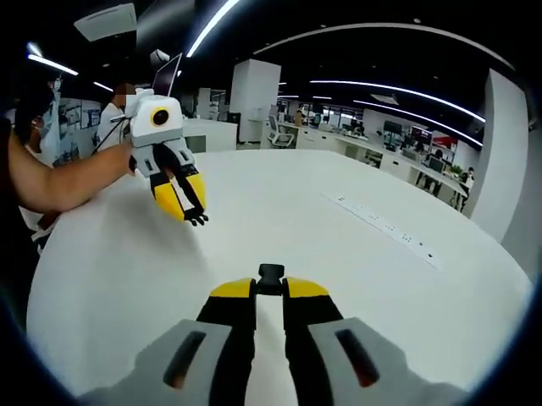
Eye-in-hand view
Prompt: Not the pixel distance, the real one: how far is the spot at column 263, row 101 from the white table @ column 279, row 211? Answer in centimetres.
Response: My estimate is 482.5 centimetres.

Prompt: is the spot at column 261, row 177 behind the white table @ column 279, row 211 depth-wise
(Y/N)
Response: Y

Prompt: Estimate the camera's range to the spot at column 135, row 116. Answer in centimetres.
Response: About 17.0 centimetres from the camera.

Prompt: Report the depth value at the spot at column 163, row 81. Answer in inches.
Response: 21.9 inches from the camera.

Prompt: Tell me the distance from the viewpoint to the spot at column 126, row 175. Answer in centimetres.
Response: Somewhere near 37.5 centimetres.

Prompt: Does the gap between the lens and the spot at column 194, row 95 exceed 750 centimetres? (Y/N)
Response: N

